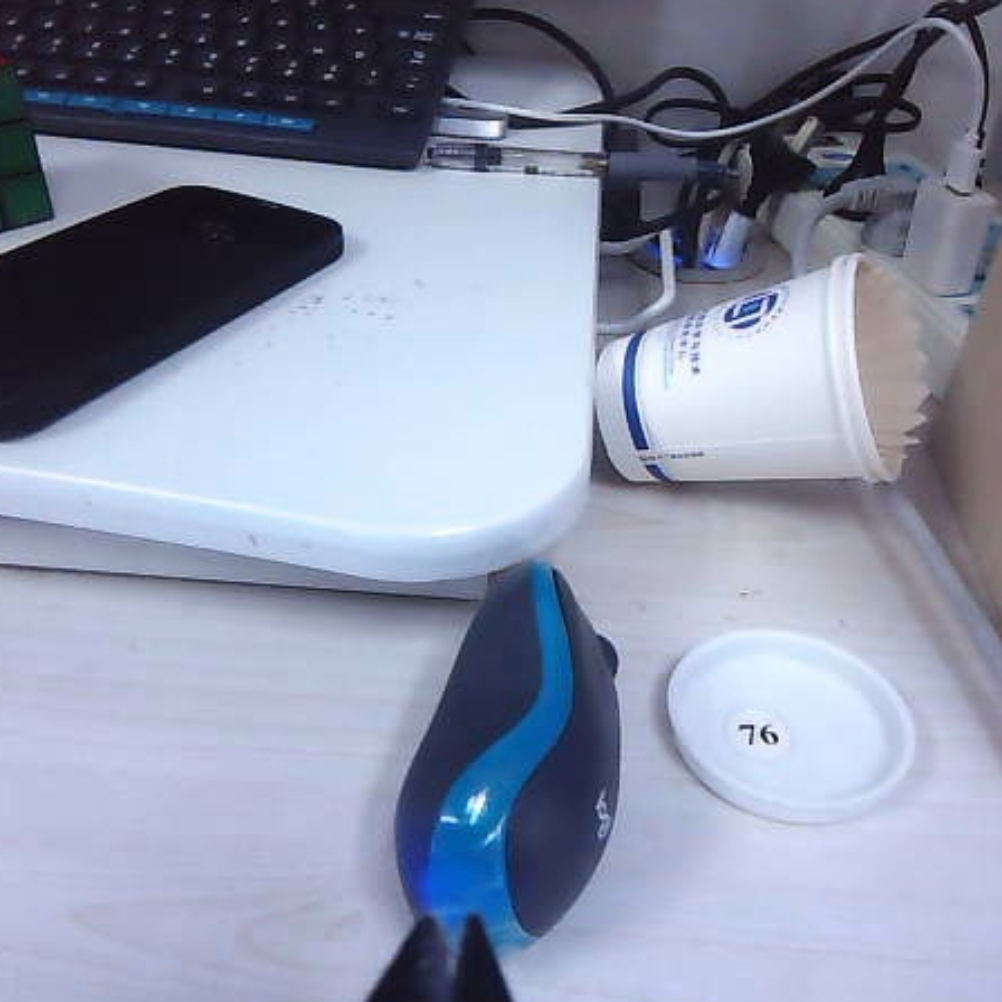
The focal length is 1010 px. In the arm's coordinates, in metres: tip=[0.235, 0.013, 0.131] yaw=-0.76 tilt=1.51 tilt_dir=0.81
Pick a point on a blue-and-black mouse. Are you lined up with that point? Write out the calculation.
Blue-and-black mouse: at (506, 808)
Going straight down, the gripper lands: below the image
Error right in the image ~ 0.001 m
Error up in the image ~ 0.080 m
Image right, in the arm's axes = (cos(yaw), sin(yaw)) = (cos(-0.76), sin(-0.76)) = (0.725, -0.689)
Image up, in the arm's axes = (-sin(yaw), cos(yaw)) = (0.689, 0.725)
Move = error right * image right + error up * image up = 0.001 * (0.725, -0.689) + 0.080 * (0.689, 0.725) = (0.056, 0.057) m
New position = tip + move = (0.235, 0.013) + (0.056, 0.057) = (0.291, 0.070) m
Distance to move = sqrt(0.056**2 + 0.057**2) = 0.080 m
Lined up (within 0.02 m)? 0.080 >= 0.02, so no
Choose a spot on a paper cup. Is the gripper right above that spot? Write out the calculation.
Paper cup: at (741, 390)
Going straight down, the gripper lands: below the image
Error right in the image ~ 0.068 m
Error up in the image ~ 0.235 m
Image right, in the arm's axes = (cos(yaw), sin(yaw)) = (cos(-0.76), sin(-0.76)) = (0.725, -0.689)
Image up, in the arm's axes = (-sin(yaw), cos(yaw)) = (0.689, 0.725)
Move = error right * image right + error up * image up = 0.068 * (0.725, -0.689) + 0.235 * (0.689, 0.725) = (0.211, 0.124) m
New position = tip + move = (0.235, 0.013) + (0.211, 0.124) = (0.446, 0.137) m
Distance to move = sqrt(0.211**2 + 0.124**2) = 0.245 m
Lined up (within 0.02 m)? 0.245 >= 0.02, so no
